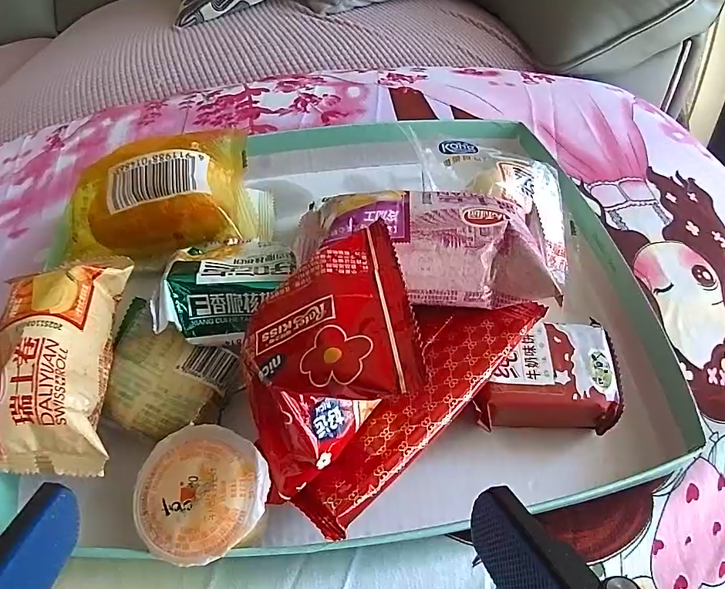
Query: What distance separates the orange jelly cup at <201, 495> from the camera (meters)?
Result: 0.131 meters.
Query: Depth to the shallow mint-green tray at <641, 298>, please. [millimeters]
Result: 205 millimeters.
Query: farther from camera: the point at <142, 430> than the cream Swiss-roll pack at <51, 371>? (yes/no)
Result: Yes.
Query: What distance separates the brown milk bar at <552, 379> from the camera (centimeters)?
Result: 17.7 centimeters.
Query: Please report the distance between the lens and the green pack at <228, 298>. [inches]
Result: 7.0 inches.
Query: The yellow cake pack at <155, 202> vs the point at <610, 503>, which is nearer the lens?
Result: The point at <610, 503>.
